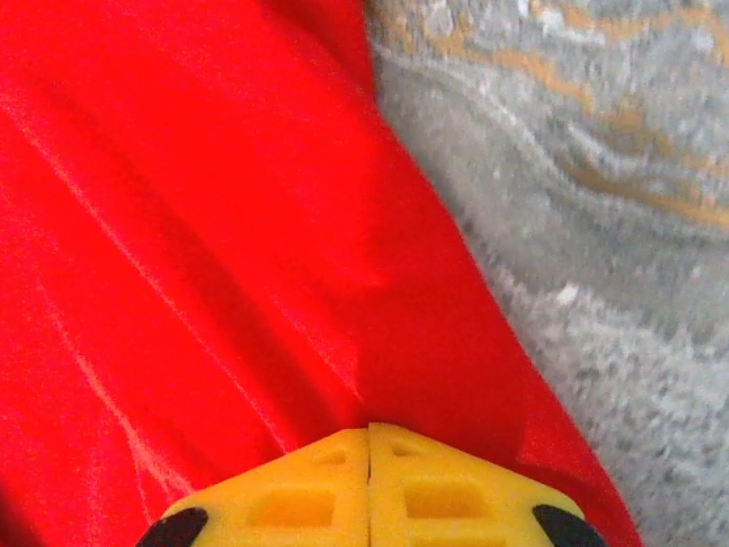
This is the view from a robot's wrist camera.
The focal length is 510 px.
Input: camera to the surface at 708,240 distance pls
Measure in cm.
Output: about 7.2 centimeters
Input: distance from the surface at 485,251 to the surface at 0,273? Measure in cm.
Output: about 11.9 centimeters
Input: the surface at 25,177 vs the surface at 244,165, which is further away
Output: the surface at 25,177
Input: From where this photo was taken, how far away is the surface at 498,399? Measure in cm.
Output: about 8.0 centimeters
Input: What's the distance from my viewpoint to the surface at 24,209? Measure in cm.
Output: about 11.5 centimeters
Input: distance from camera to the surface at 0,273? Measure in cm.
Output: about 12.7 centimeters
